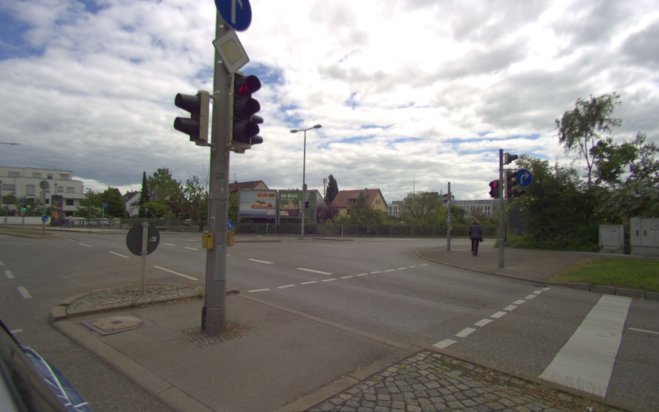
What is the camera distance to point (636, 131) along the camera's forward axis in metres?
14.8

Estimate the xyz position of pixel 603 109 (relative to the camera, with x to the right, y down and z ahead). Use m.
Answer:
(11.99, -3.97, 14.71)

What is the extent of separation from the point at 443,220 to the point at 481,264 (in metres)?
27.7

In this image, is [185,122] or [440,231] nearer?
[185,122]

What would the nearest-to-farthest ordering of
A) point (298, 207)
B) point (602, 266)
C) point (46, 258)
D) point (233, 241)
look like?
point (602, 266) → point (46, 258) → point (233, 241) → point (298, 207)

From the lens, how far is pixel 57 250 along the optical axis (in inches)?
532

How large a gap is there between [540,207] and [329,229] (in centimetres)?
2177

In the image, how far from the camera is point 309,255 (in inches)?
503

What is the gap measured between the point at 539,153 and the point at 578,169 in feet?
5.59

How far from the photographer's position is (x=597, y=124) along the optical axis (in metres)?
15.1

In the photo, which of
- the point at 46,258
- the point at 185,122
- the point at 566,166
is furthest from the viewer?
the point at 566,166

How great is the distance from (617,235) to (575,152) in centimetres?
434

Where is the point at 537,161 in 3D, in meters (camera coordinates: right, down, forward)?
(9.50, -1.88, 15.27)

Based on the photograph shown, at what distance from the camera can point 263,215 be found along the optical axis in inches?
1362

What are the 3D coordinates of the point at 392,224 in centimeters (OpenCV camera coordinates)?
(715, 200, 3582)

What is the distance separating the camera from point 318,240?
23.1 m

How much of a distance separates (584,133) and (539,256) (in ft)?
23.6

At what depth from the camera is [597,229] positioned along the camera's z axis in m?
14.5

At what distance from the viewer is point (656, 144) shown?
14.2 m

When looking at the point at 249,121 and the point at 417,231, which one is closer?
the point at 249,121

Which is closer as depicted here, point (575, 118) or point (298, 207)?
point (575, 118)

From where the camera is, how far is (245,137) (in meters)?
4.53

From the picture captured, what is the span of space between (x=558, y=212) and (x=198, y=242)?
1798 cm
